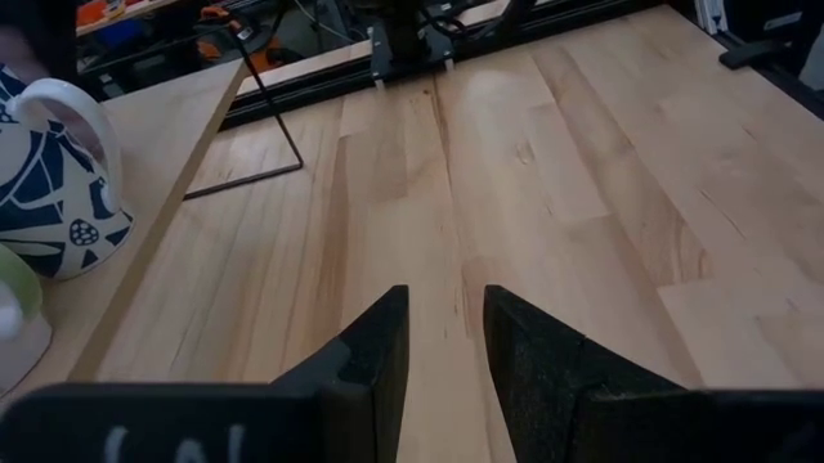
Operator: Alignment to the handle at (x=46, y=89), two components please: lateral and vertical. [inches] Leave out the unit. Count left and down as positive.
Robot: [7.7, -2.1]
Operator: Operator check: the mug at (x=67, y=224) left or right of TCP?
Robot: left
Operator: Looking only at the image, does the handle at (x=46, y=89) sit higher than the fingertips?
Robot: yes
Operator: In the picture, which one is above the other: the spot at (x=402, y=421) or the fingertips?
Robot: the fingertips
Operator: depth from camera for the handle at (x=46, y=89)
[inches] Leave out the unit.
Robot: 8.2
